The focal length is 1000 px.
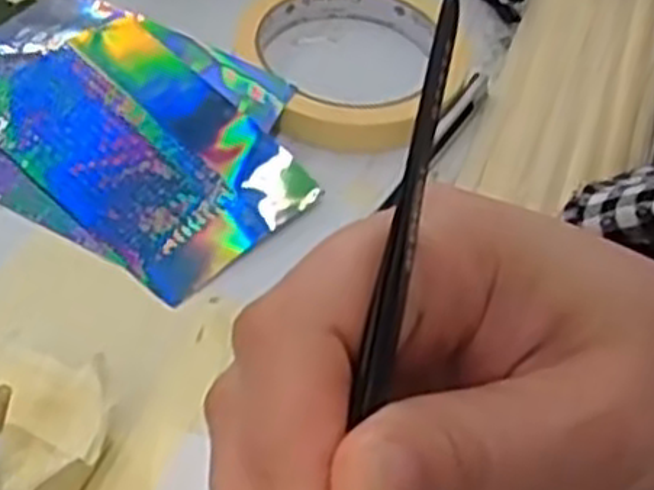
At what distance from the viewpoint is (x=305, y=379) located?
15.4 centimetres

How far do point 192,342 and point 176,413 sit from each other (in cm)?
2.7

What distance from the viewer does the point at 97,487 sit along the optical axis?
29.5cm

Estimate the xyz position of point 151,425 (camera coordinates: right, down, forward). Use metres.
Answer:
(-0.054, 0.055, 0.309)

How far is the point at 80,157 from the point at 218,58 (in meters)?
0.073

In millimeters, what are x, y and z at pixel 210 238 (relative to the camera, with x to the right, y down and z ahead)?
(-42, -2, 356)

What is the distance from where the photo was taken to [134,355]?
0.325 metres

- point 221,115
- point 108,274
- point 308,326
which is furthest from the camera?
point 221,115

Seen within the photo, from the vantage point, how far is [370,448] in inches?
5.70

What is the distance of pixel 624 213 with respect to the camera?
0.245 m

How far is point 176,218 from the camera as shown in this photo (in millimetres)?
359

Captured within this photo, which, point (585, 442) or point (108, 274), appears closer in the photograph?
point (585, 442)

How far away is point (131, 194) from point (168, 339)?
0.206 feet

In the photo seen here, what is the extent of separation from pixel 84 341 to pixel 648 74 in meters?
0.278

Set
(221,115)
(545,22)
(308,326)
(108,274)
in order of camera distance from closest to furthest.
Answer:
(308,326) < (108,274) < (221,115) < (545,22)

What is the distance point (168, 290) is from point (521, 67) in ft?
0.612

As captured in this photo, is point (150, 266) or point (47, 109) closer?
point (150, 266)

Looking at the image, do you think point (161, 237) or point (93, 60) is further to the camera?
point (93, 60)

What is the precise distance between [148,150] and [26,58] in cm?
7.2

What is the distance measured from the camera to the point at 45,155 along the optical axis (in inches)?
14.83

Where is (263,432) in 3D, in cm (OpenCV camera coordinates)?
(-1.0, 2.9, 15.5)

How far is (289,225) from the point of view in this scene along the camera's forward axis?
36.3 centimetres

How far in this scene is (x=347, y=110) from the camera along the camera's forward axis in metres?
0.391
